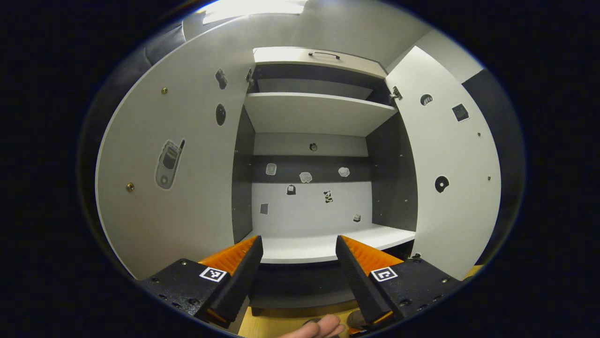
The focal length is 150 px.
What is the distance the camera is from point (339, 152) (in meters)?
0.583

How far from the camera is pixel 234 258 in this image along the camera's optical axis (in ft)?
0.314

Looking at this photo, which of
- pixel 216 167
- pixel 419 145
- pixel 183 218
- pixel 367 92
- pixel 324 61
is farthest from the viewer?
pixel 367 92

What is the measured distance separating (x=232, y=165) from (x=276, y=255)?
0.240m

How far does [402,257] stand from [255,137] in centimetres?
70.4

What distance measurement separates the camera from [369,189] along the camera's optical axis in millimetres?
573

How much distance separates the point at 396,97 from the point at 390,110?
0.056 meters

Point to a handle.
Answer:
[323, 55]

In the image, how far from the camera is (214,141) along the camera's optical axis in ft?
0.641

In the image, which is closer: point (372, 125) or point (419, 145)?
point (419, 145)

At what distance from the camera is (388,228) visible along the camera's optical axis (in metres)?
0.410

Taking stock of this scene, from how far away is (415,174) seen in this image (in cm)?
31.5

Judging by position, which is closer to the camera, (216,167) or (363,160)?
(216,167)

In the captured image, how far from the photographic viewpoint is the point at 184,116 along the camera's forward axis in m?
0.114

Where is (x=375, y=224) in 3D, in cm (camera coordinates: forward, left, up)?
(51.8, -30.3, -24.2)

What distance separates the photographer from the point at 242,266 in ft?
0.274

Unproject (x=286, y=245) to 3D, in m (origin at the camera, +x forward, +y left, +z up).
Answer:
(0.362, 0.038, -0.229)

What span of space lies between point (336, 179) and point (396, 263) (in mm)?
501
